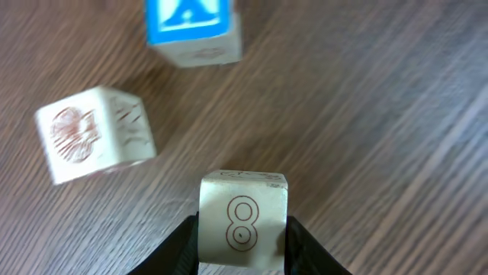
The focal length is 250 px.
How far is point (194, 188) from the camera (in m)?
0.116
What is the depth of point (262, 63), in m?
0.112
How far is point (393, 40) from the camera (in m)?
0.105
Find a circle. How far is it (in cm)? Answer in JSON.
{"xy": [242, 236], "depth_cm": 8.4}
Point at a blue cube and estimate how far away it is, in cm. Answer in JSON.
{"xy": [194, 27], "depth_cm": 8.6}
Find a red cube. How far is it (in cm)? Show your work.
Location: (95, 134)
Endpoints: (83, 90), (104, 169)
Span in pixels = sqrt((104 - 83)^2 + (169 - 90)^2) = 82 px
True span: about 3.0 cm
Depth = focal length * true span / span in pixels = 250 * 3.0 / 82 = 9.1 cm
